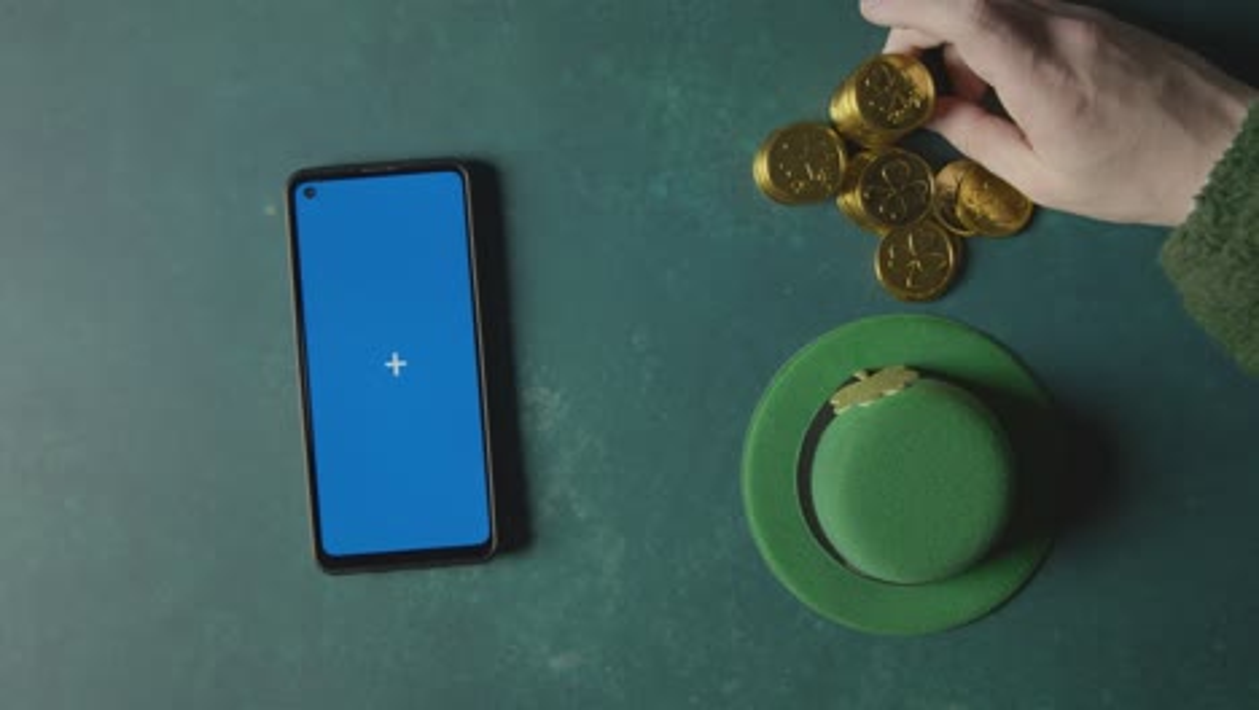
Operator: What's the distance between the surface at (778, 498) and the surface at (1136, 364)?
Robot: Roughly 6.0 inches
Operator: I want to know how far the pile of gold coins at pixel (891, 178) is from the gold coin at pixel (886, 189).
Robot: Roughly 0.2 inches
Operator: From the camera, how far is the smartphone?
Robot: Roughly 28.3 inches
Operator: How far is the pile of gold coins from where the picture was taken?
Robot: Roughly 28.1 inches
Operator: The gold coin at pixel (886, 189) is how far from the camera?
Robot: Roughly 28.1 inches
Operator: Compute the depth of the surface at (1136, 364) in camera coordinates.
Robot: Roughly 28.8 inches
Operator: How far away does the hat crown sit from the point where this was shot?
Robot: Roughly 27.2 inches
